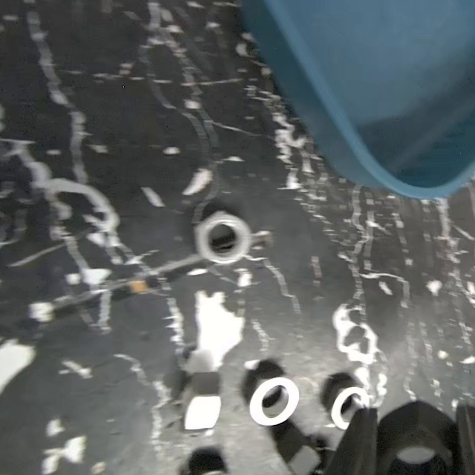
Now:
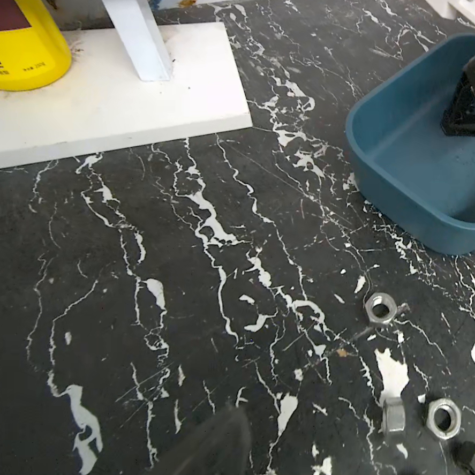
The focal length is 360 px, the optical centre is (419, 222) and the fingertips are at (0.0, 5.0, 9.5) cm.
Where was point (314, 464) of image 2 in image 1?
[50, 446]
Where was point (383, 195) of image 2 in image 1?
[270, 45]
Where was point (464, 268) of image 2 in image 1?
[363, 201]
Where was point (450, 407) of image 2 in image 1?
[288, 388]
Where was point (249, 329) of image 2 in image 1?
out of view
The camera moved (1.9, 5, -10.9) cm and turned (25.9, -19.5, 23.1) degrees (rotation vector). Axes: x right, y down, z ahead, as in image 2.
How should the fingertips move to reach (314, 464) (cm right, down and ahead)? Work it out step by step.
Match in image 1: (50, 446)
Lens distortion: small
With the camera's turn undone = (50, 446) rotated by (-25.9, 19.5, -23.1) degrees = (279, 833)
Shift in y = 833 − 464 = 369 px
Pixels from centre = 833 − 222 = 611 px
Depth = (focal length × move down − pixels from centre × move ahead) ÷ shift = (360 × 5 − 611 × (-10.9)) ÷ 369 = (1800 − (-6659.9)) ÷ 369 = 8459.9 ÷ 369 = 22.9 cm
Right of the camera ≈ -6.7 cm
Down from the camera ≈ 14.4 cm
From the fingertips = (right, down, depth) − fingertips = (-6.7, 14.4, 22.9) − (0.0, 5.0, 9.5) = (-6.7, 9.4, 13.4) cm
Between the fingers? no
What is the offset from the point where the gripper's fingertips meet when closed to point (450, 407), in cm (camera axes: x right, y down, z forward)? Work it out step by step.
Match in image 1: (288, 388)
Lens distortion: small
With the camera's turn undone = (288, 388) rotated by (-25.9, 19.5, -23.1) degrees = (533, 677)
Shift in y = 677 − 407 = 270 px
Pixels from centre = 677 − 222 = 455 px
Depth = (focal length × move down − pixels from centre × move ahead) ÷ shift = (360 × 5 − 455 × (-10.9)) ÷ 270 = (1800 − (-4959.5)) ÷ 270 = 6759.5 ÷ 270 = 25.0 cm
Right of the camera ≈ 2.1 cm
Down from the camera ≈ 12.1 cm
From the fingertips = (right, down, depth) − fingertips = (2.1, 12.1, 25.0) − (0.0, 5.0, 9.5) = (2.1, 7.1, 15.5) cm
Between the fingers? no
